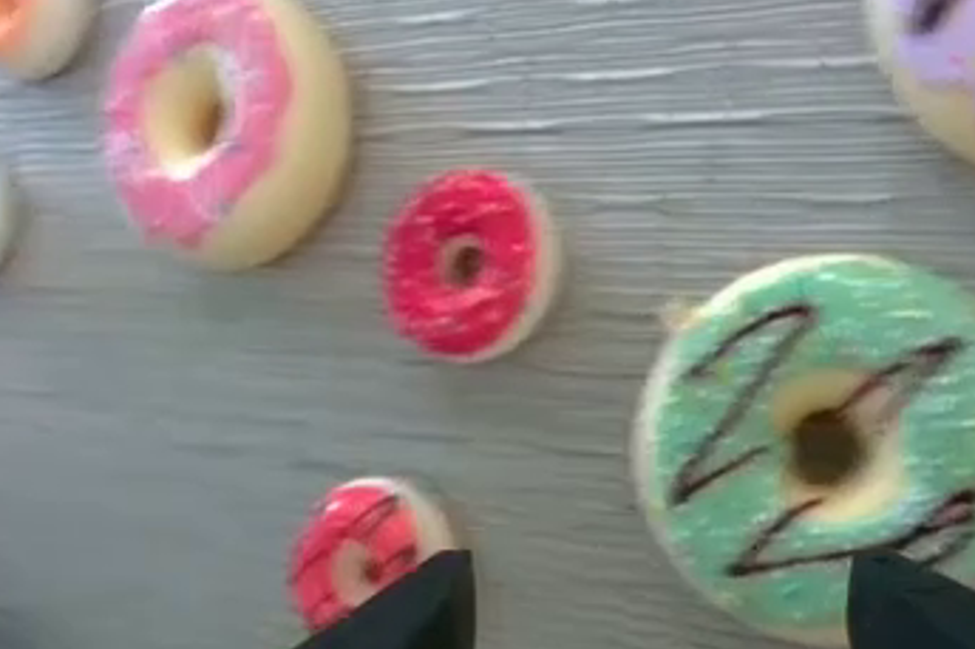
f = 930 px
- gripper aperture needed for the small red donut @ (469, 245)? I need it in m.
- The small red donut @ (469, 245): about 0.049 m.
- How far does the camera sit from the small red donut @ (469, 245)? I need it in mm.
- 245 mm, roughly.
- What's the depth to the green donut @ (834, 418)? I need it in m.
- The depth is 0.208 m.
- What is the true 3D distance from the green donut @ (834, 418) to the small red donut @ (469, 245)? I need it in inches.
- About 4.2 in, straight-line.
